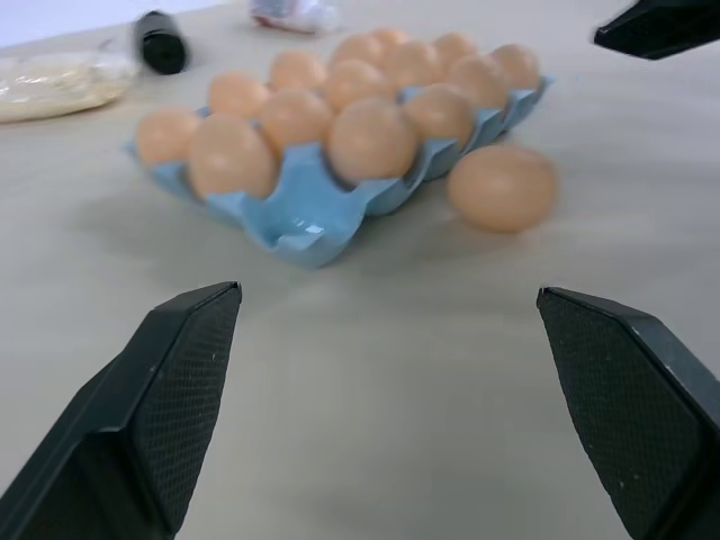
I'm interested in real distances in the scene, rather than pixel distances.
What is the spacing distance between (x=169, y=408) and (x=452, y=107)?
0.641ft

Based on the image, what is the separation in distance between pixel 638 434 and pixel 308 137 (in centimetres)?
18.4

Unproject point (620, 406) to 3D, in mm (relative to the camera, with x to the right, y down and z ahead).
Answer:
(42, 22, 71)

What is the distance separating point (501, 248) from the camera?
8.22 inches

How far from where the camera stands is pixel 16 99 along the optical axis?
36.2 centimetres

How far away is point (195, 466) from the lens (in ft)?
0.241

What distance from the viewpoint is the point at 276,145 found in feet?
0.698

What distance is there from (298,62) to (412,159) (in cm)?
11.4

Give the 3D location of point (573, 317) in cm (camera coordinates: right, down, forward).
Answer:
(4.3, 0.9, 8.8)

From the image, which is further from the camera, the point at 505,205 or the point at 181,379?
the point at 505,205

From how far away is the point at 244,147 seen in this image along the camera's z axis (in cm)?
19.9

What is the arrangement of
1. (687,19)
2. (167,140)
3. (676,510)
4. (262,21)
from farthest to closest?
(262,21)
(167,140)
(687,19)
(676,510)

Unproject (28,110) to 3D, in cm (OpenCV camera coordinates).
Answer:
(-27.5, -13.4, 36.4)

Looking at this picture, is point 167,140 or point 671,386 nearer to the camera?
point 671,386

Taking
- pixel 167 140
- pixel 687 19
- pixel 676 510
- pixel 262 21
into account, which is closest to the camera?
pixel 676 510

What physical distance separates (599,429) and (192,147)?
191 millimetres

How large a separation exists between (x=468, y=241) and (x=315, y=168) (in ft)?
0.265

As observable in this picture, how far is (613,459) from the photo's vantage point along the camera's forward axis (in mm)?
73

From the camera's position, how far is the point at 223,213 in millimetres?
189

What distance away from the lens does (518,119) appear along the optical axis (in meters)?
0.283

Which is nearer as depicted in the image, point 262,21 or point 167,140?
point 167,140

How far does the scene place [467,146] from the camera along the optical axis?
0.749ft

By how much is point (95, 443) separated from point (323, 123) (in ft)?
0.614
